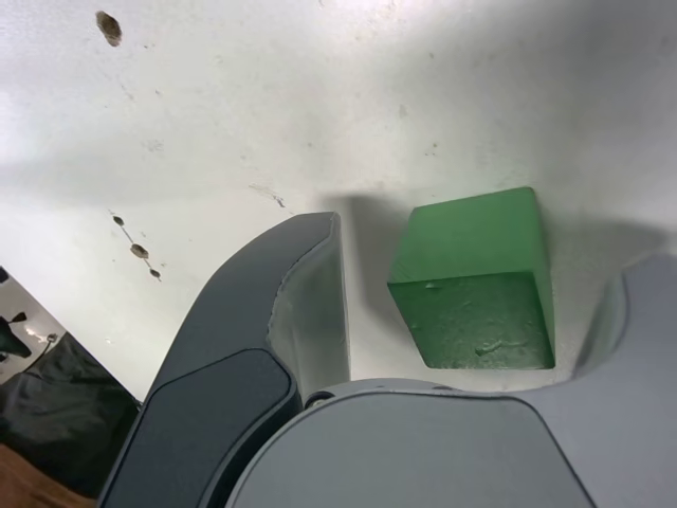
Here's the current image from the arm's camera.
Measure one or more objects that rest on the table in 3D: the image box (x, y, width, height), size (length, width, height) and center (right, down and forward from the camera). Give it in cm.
green cube: [388, 187, 166, 182]; [4.0, 3.9, 4.3]; [4.5, 0.7, 13.1] cm

